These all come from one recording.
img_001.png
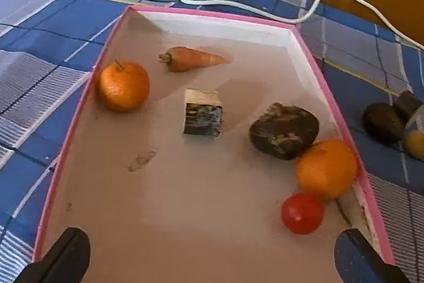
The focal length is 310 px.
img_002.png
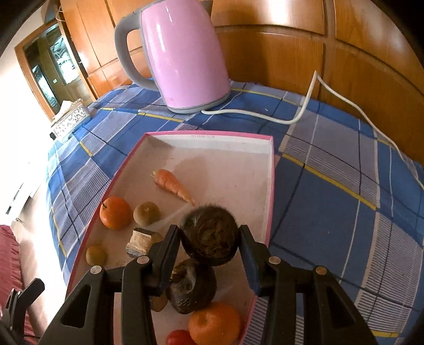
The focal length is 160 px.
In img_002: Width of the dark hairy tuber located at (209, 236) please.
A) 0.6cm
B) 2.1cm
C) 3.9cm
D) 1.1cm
C) 3.9cm
